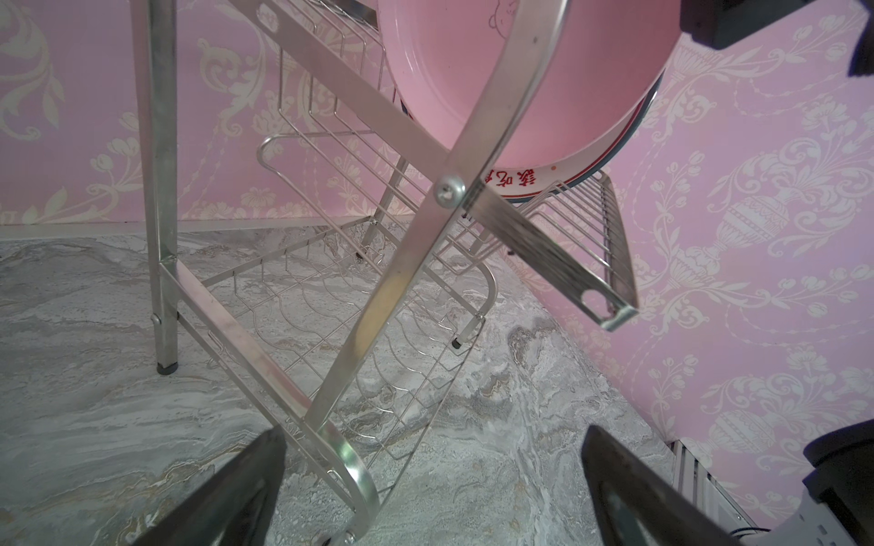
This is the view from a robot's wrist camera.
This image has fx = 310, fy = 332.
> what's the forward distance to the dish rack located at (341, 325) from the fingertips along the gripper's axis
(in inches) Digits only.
11.8
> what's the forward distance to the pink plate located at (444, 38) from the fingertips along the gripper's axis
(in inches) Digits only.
8.8
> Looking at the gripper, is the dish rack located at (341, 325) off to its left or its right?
left
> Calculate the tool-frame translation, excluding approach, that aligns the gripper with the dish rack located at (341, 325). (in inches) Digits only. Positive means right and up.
[-5.2, -7.1]
